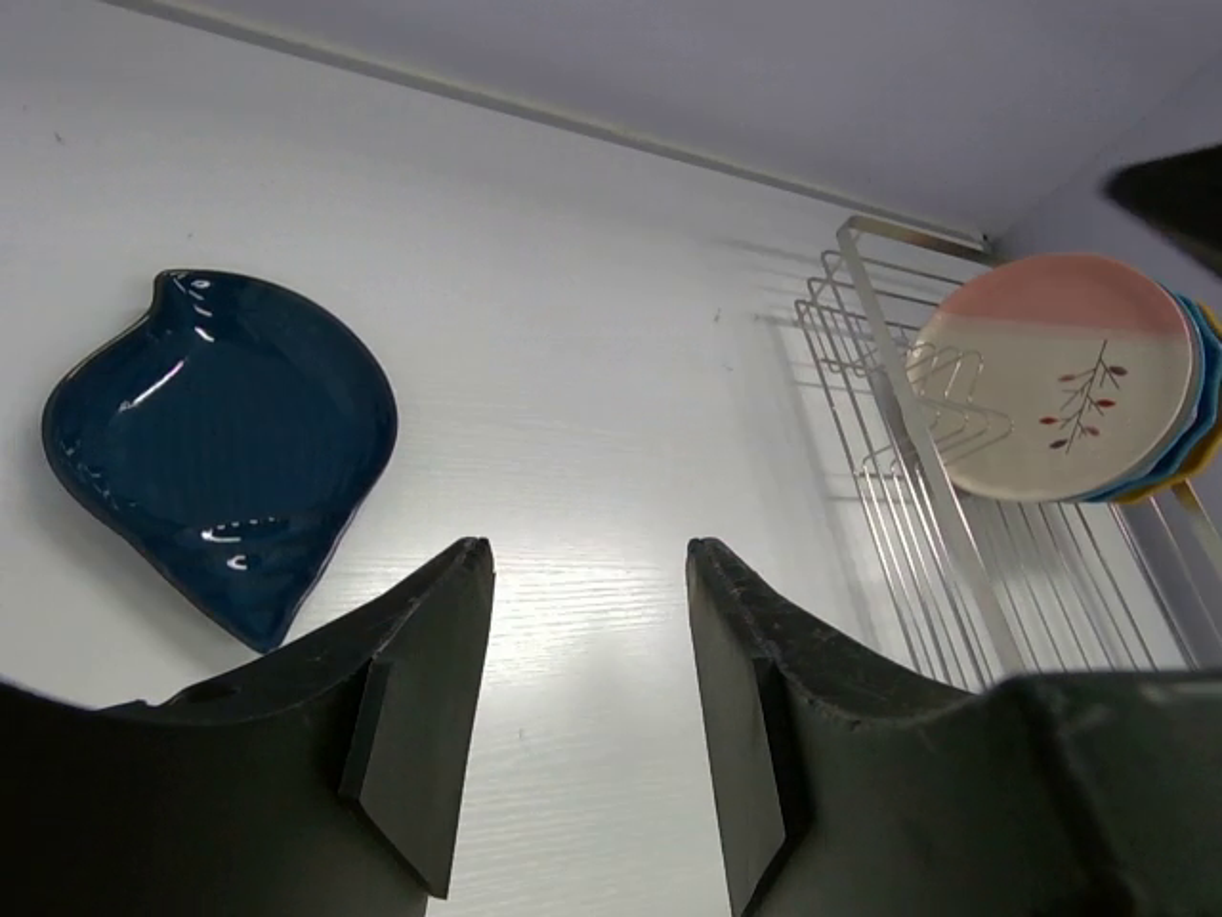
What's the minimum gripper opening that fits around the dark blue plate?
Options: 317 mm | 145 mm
145 mm
